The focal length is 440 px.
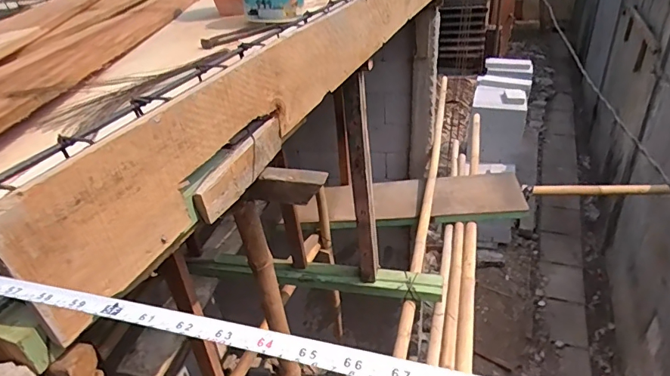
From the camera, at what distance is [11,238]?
40.3cm

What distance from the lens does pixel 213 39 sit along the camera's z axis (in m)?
1.143

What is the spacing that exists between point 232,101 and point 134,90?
239mm

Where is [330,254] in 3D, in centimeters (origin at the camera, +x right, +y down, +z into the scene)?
(-2.6, 41.1, 268.0)

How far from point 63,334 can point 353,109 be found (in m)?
1.173

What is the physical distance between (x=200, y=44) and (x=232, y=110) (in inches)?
21.47

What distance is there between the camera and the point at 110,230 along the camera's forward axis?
0.501 m

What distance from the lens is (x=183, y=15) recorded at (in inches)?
65.00

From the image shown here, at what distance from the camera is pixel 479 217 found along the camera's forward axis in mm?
2485

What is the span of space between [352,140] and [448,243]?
3.599ft

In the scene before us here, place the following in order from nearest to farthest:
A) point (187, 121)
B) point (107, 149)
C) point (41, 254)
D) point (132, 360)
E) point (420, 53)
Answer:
point (41, 254) → point (107, 149) → point (187, 121) → point (132, 360) → point (420, 53)

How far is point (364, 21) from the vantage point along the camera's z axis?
4.291ft

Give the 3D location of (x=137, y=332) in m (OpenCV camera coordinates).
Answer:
(-0.878, 0.643, 1.938)

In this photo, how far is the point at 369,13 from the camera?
4.378ft

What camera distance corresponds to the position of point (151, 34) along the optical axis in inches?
51.43

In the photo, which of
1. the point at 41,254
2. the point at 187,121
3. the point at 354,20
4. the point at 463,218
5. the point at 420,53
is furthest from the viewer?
the point at 420,53

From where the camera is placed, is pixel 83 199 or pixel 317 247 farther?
pixel 317 247

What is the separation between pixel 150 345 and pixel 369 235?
3.399 ft

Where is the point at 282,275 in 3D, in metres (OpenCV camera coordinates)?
(-0.255, 0.424, 2.116)

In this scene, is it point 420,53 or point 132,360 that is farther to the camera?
point 420,53

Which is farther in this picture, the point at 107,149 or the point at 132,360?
the point at 132,360

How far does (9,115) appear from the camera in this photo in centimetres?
63.3

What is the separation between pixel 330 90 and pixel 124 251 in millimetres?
684
